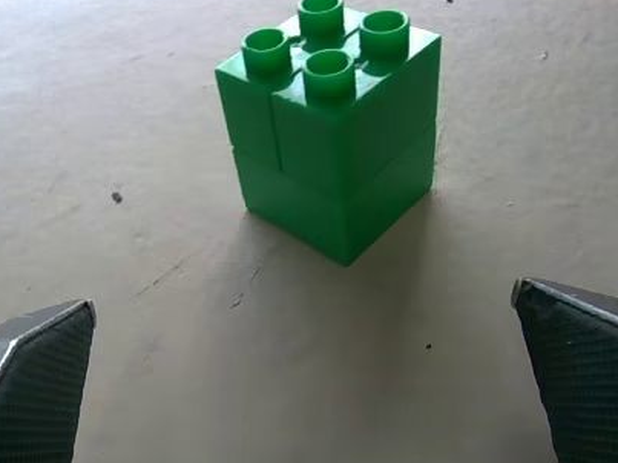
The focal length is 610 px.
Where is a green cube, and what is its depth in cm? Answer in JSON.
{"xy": [327, 126], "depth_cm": 11.3}
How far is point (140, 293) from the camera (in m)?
0.142
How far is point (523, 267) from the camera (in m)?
0.128
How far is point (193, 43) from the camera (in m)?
0.210
